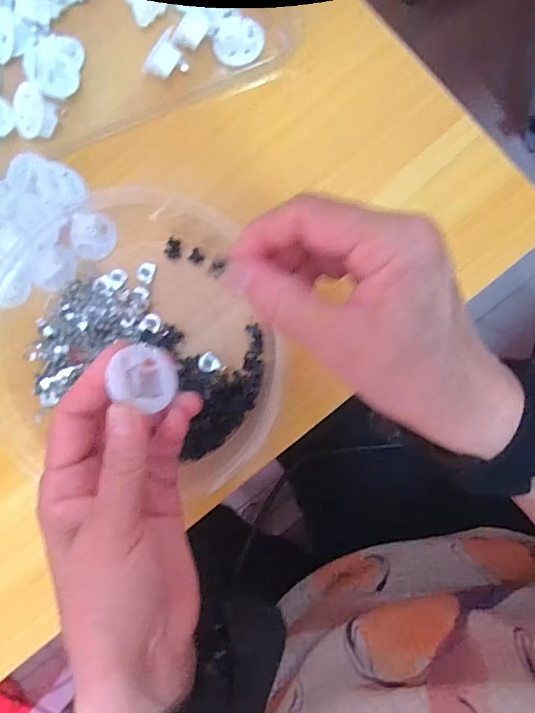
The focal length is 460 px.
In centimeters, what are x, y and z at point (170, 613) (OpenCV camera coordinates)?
(-4.3, 11.4, 20.4)

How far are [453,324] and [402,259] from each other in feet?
0.108

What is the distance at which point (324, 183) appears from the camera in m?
0.306

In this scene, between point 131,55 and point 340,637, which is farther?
point 131,55

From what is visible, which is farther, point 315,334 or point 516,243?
point 516,243

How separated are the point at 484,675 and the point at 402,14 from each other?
963 millimetres

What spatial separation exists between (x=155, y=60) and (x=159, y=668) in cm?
33.8

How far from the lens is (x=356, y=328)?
0.182m

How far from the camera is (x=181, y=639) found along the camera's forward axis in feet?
0.686

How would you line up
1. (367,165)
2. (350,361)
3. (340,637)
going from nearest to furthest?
(350,361)
(340,637)
(367,165)

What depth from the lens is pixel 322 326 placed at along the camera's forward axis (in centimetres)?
18.7

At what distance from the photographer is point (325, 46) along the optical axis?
0.309 m

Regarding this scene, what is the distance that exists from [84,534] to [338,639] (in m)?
0.172

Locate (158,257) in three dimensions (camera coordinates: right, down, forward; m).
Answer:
(-0.074, -0.067, 0.313)

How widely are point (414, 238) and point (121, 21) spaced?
0.959 feet

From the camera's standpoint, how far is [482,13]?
738mm

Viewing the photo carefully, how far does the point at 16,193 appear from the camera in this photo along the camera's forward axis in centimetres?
30.4

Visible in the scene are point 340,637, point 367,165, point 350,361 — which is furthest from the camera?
point 367,165

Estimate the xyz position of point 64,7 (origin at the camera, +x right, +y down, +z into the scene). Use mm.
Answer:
(-141, -244, 321)

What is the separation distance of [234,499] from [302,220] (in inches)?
12.07

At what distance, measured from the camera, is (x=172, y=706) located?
203mm

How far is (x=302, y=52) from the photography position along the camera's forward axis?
12.20 inches
